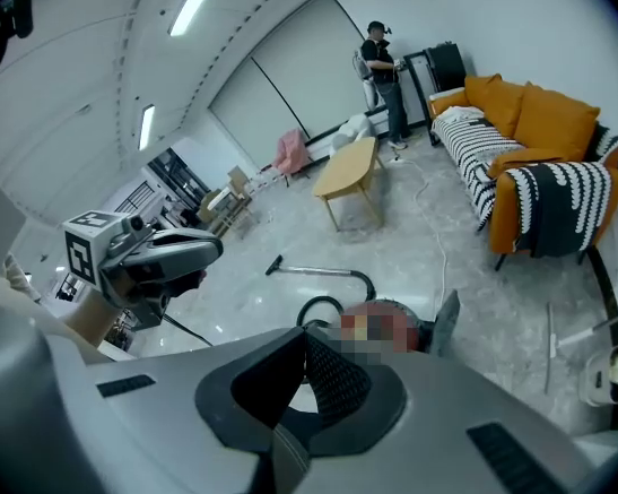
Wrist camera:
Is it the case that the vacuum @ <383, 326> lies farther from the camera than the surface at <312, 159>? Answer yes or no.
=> no
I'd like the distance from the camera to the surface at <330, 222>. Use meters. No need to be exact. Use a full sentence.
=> Seen from the camera, the surface at <330, 222> lies at a depth of 1.76 meters.
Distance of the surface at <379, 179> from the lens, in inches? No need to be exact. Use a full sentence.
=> The estimated depth of the surface at <379, 179> from the camera is 70 inches.
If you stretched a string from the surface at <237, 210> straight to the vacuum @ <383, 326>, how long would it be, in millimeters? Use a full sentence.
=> The vector from the surface at <237, 210> to the vacuum @ <383, 326> has a length of 4453 millimeters.
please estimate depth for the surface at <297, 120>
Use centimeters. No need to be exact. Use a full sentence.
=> Relative to the camera, the surface at <297, 120> sits at a depth of 293 centimeters.
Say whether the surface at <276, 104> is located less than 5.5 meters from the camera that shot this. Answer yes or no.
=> yes
